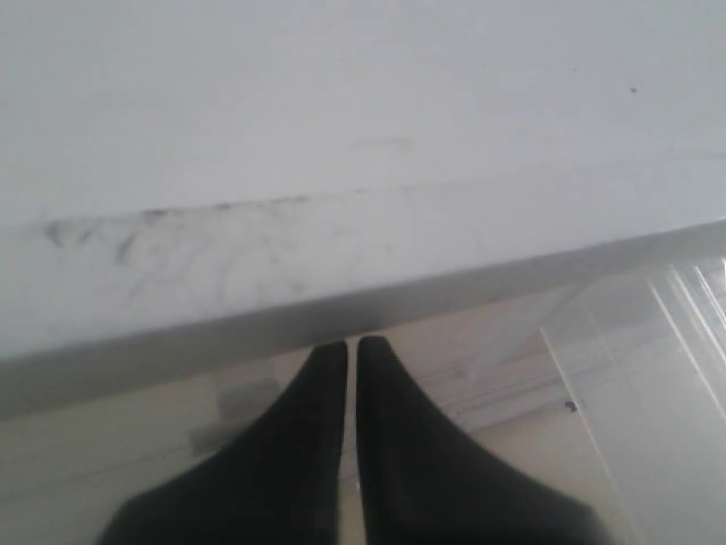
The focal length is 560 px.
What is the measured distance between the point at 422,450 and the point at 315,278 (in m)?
0.029

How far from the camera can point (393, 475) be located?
0.213ft

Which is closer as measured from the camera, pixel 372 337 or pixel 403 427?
pixel 403 427

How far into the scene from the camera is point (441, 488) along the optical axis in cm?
6.2

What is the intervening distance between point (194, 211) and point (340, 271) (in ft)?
0.056

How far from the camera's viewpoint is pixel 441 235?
70mm

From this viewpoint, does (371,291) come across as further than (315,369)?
No

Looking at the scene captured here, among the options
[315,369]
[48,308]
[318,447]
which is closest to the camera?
[48,308]

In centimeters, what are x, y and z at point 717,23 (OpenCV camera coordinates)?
(14.5, -9.1, 22.9)

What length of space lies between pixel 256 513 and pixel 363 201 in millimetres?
36

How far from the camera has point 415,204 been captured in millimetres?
71

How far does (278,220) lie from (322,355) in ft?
0.154

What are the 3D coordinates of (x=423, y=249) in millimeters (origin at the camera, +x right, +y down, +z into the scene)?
(8, 0, 68)

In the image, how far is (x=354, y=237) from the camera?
0.213ft

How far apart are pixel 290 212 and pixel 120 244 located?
1.8 centimetres

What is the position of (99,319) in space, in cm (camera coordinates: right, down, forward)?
(-2.4, 0.7, 5.1)

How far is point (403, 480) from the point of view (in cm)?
6.6

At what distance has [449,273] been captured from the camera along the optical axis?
68 millimetres

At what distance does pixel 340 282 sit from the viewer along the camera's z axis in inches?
2.41

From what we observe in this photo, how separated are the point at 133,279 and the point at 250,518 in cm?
2.5

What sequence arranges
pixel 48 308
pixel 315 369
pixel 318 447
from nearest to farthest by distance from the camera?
pixel 48 308, pixel 318 447, pixel 315 369

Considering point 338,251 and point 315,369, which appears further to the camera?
point 315,369

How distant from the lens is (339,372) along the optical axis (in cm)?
10.0
